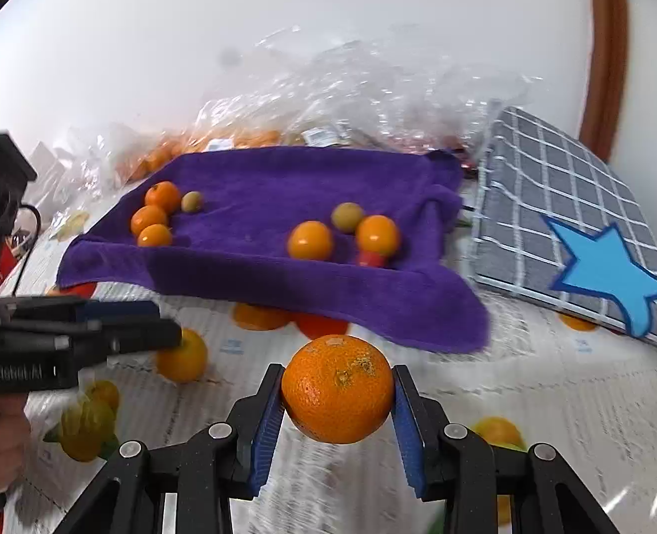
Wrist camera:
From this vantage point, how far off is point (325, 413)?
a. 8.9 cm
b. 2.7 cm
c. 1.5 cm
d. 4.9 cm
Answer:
a
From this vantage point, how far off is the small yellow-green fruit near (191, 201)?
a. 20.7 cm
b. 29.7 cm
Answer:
b
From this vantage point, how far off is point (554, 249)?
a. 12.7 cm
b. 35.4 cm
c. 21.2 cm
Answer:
c
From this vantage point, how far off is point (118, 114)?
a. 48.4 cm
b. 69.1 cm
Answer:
a
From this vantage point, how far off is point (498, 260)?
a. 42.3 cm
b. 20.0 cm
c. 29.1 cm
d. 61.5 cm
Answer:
b
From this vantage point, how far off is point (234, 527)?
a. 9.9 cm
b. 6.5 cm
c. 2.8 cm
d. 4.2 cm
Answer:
a
